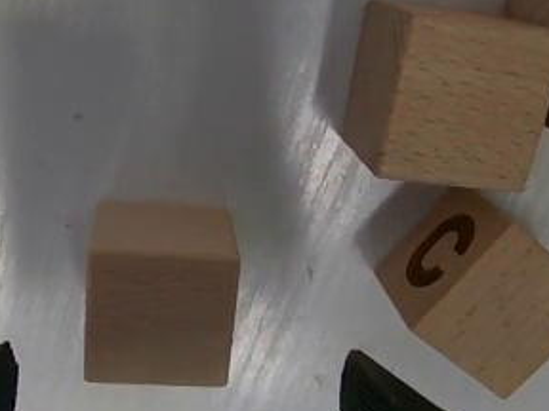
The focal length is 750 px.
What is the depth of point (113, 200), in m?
0.167
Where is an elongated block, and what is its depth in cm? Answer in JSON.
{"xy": [161, 261], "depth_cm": 14.0}
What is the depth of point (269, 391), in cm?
19.0
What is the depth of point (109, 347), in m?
0.145
